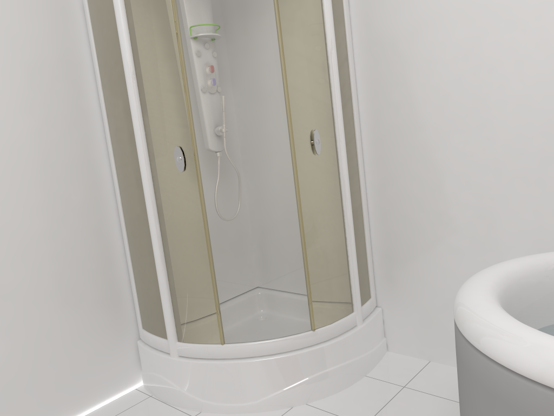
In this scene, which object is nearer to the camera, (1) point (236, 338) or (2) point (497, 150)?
(2) point (497, 150)

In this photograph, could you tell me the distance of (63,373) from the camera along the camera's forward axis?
7.09 feet

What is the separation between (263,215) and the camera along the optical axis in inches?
114

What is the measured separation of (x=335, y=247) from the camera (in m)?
2.17

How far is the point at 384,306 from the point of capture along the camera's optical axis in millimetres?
2456

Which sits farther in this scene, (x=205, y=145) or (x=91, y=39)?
(x=205, y=145)

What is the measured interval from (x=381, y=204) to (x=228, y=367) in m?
1.05

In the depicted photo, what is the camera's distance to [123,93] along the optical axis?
81.4 inches

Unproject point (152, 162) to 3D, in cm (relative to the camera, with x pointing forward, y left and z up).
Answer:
(204, 53, 19)

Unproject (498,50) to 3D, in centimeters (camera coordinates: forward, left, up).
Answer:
(188, -87, 62)

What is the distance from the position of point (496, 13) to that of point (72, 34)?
5.93 feet

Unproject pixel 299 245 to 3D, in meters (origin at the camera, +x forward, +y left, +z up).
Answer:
(2.75, -0.13, -0.21)

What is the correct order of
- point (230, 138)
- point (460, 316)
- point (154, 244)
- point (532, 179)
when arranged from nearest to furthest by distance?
point (460, 316), point (532, 179), point (154, 244), point (230, 138)

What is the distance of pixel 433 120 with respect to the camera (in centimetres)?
210

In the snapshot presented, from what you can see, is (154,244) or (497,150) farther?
(154,244)

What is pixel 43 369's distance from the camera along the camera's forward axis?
2.10 m

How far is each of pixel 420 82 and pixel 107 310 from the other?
1.80 meters

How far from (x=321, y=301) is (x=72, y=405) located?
1234mm

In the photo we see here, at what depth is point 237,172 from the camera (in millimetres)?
2570

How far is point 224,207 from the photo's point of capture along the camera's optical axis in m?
2.83

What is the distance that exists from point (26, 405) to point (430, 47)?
90.7 inches

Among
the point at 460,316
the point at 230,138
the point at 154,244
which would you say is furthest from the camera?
the point at 230,138

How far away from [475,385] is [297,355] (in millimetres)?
955
